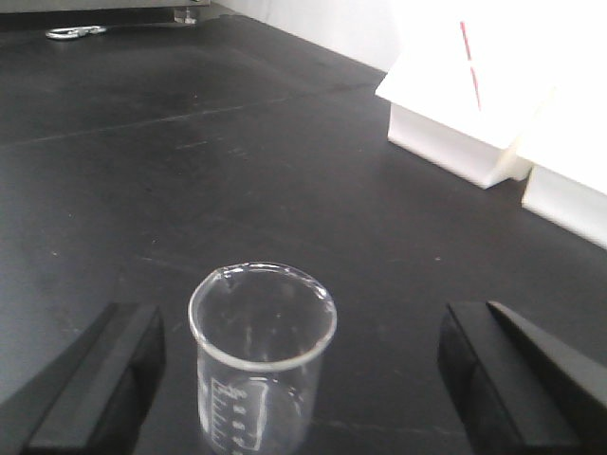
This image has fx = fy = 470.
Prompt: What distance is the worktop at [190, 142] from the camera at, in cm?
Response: 47.4

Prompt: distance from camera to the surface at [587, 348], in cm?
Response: 29.5

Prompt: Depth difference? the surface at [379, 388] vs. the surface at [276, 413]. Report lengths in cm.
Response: 7.6

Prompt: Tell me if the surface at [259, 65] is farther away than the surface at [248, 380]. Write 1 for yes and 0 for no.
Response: 1

